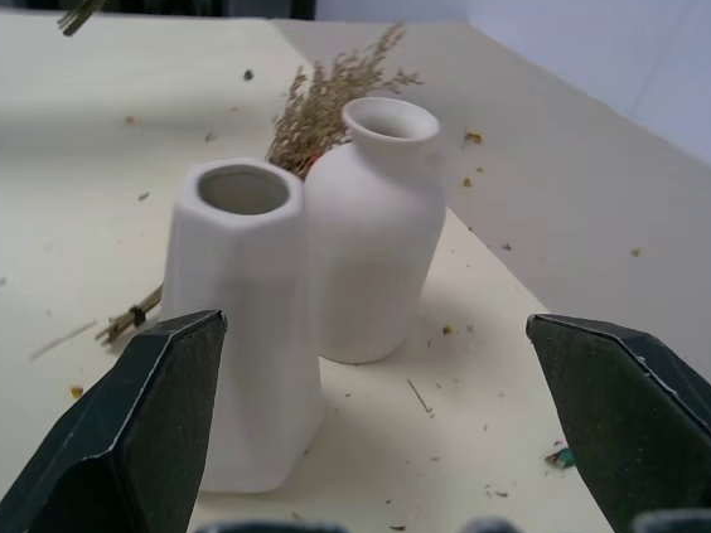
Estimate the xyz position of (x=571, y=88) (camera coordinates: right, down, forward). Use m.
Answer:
(0.310, -0.255, 0.727)

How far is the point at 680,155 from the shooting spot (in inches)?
24.80

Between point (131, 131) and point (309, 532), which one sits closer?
point (309, 532)

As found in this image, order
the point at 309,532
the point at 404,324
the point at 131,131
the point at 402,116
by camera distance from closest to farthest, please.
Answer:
1. the point at 309,532
2. the point at 402,116
3. the point at 404,324
4. the point at 131,131

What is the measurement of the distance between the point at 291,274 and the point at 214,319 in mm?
67

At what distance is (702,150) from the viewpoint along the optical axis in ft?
1.950

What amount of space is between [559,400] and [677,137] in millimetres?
658

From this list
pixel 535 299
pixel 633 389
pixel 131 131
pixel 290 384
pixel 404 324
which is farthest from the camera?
pixel 131 131

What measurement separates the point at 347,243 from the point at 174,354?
0.173m

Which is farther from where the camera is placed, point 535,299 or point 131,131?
point 131,131

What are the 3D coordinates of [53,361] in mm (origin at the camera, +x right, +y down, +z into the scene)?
(-161, 50, 257)

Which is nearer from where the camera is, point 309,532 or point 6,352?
point 309,532

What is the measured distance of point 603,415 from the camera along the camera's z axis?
7.9 centimetres

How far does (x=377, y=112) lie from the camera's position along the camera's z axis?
9.79 inches

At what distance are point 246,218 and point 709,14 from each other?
2.134ft

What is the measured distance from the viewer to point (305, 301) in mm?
181

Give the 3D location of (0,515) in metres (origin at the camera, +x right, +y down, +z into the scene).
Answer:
(-0.038, 0.027, 0.052)

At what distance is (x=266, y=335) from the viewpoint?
0.171m

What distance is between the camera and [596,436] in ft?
0.264

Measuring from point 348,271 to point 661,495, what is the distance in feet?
0.625

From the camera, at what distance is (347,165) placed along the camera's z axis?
238mm

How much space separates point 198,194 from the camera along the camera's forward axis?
15.4 centimetres

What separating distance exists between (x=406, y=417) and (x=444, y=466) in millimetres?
32
